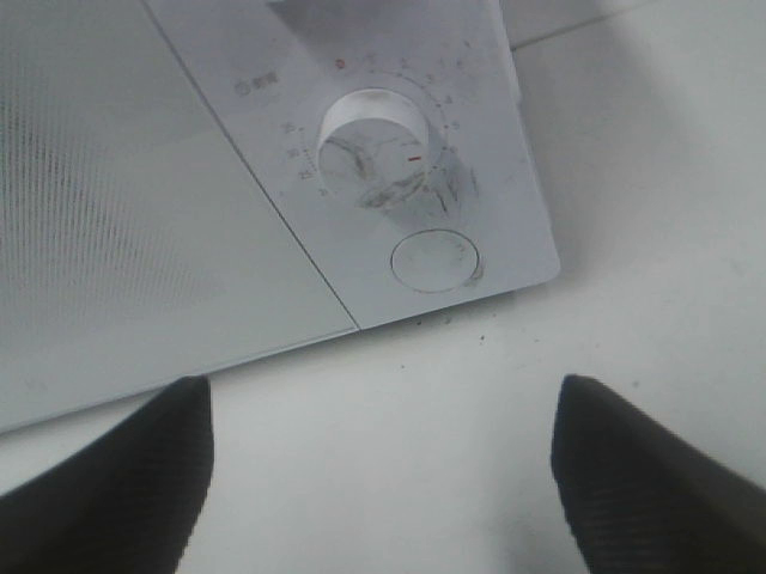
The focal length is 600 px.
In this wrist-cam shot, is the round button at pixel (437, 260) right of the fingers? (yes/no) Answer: yes
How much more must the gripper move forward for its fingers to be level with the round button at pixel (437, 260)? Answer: 12.4 cm
